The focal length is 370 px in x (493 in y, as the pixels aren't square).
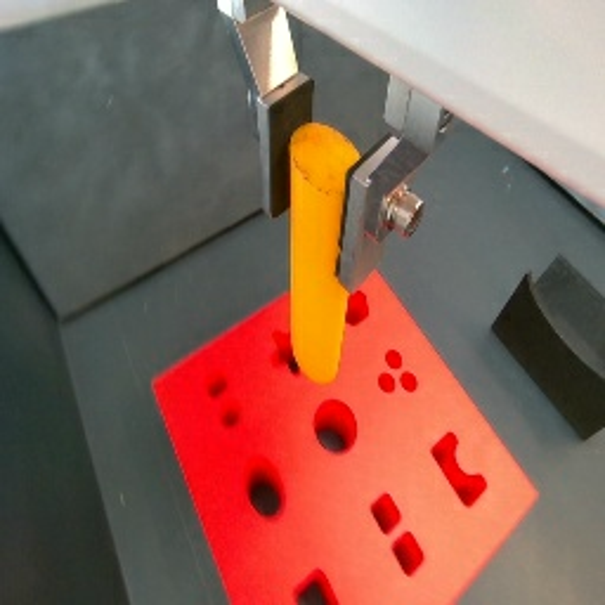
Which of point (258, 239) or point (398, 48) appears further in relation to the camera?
point (258, 239)

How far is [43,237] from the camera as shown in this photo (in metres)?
0.375

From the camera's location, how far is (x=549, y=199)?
0.520 m

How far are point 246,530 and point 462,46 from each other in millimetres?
267

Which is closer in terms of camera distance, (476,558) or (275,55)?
(275,55)

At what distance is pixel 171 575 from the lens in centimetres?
29.6

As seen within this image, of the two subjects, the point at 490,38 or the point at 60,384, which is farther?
the point at 60,384

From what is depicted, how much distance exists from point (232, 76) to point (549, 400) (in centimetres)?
44.3

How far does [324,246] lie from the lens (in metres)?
0.141

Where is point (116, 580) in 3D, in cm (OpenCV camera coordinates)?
(-14.0, 16.2, 28.7)

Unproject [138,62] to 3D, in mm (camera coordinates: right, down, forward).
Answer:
(-168, -195, 393)

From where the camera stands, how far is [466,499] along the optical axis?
301mm

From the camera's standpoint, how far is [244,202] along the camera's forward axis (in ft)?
1.519

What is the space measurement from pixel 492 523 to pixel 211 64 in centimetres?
44.0

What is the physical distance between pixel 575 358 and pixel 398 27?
374mm

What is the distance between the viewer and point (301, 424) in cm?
30.7

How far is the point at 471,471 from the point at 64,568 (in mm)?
303

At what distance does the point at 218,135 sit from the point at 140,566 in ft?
1.123

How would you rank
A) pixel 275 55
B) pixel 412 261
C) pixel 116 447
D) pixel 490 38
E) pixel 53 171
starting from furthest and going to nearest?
1. pixel 412 261
2. pixel 53 171
3. pixel 116 447
4. pixel 275 55
5. pixel 490 38

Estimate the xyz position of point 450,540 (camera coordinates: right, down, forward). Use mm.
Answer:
(115, 131, 273)

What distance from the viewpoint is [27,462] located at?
0.262 meters

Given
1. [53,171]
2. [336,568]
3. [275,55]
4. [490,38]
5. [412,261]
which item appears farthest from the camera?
[412,261]

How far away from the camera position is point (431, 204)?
50.3 centimetres
